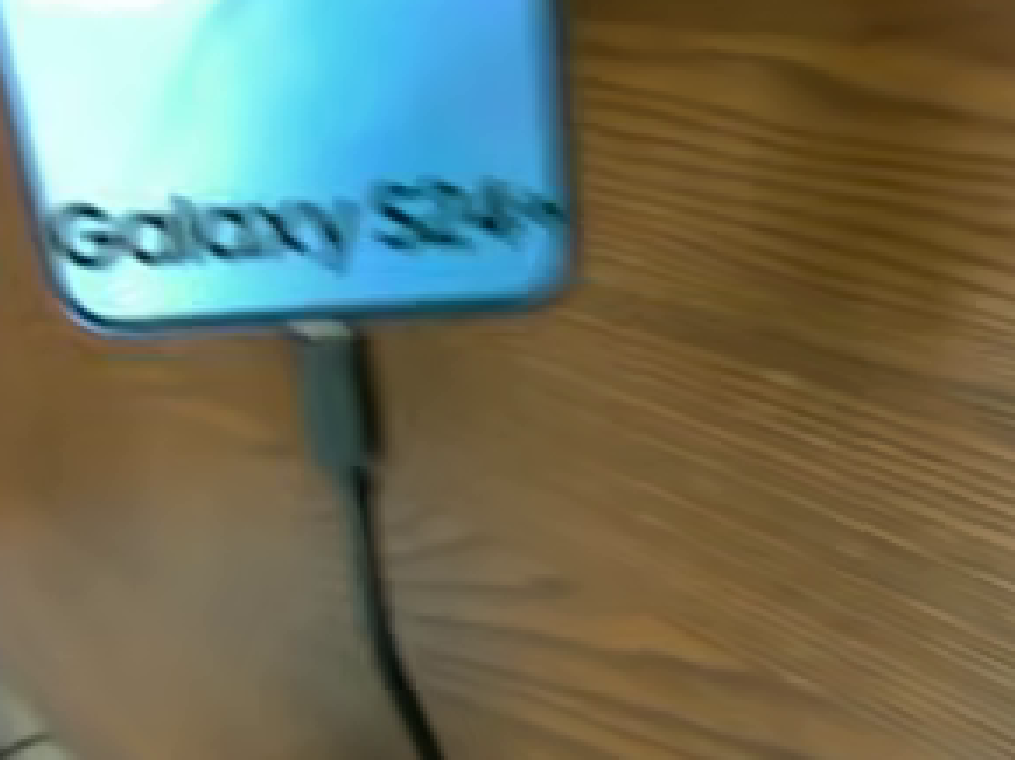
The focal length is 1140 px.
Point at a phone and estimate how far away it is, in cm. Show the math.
Pixel: (278, 64)
Opposite edges: (7, 123), (562, 90)
Apparent span = √((562 - 7)² + (123 - 90)²) = 556 px
True span ≈ 7.4 cm
Depth = focal length · true span / apparent span = 1140 · 7.4 / 556 = 15.2 cm
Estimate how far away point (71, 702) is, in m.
0.680
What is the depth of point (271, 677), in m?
0.507
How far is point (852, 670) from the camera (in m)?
0.296
